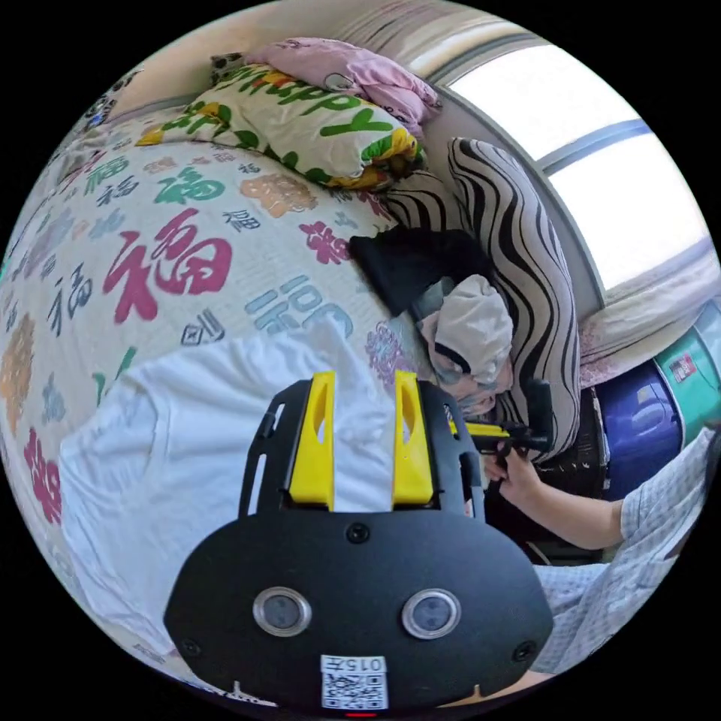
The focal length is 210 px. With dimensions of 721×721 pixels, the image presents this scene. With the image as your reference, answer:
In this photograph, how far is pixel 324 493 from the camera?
6.1 cm

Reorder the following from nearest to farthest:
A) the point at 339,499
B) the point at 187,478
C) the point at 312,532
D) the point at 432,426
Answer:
the point at 312,532 < the point at 432,426 < the point at 187,478 < the point at 339,499

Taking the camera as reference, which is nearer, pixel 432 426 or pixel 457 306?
pixel 432 426

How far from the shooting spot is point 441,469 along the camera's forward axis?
67 millimetres

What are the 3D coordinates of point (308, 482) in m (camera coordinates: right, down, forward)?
(-0.019, 0.038, 0.064)

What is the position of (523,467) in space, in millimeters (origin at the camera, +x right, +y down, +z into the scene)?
(243, 149, 243)

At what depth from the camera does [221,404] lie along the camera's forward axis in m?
0.201

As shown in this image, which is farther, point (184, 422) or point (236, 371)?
point (236, 371)

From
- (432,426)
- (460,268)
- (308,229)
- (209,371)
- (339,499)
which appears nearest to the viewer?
(432,426)

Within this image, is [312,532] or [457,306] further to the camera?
[457,306]

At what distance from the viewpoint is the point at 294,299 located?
0.292 m

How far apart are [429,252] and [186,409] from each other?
0.532 metres

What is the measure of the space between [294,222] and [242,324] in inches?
9.77

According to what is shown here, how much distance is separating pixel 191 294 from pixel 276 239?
0.578ft

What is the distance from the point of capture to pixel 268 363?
245mm

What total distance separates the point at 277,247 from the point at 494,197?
51.3 cm

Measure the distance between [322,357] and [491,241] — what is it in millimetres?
482

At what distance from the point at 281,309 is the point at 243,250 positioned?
0.120 meters

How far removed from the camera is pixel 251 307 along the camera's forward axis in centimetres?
25.0

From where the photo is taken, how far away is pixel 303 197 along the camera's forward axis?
376mm

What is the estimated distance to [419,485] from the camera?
0.206ft

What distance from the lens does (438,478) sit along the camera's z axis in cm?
6.5

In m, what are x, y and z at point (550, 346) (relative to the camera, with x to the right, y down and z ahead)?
(0.428, -0.051, 0.365)
